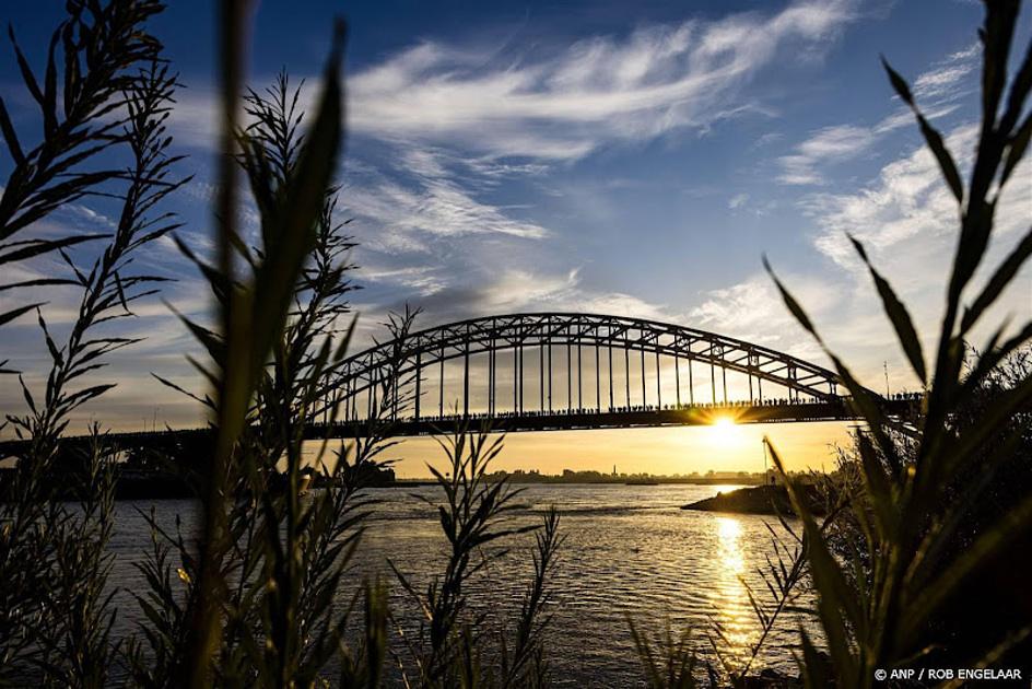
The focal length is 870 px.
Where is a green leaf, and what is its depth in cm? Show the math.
Position in the image: (928, 135)
Edge pixels: (883, 57), (963, 199)
Size in pixels = √((963 − 883)² + (199 − 57)²) = 163 px
Physical size ≈ 8.0 cm
Depth = focal length × physical size / size in pixels = 870 × 8.0 / 163 = 42.7 cm
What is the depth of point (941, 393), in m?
0.424
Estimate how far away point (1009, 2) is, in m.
0.423
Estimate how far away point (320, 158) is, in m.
0.417
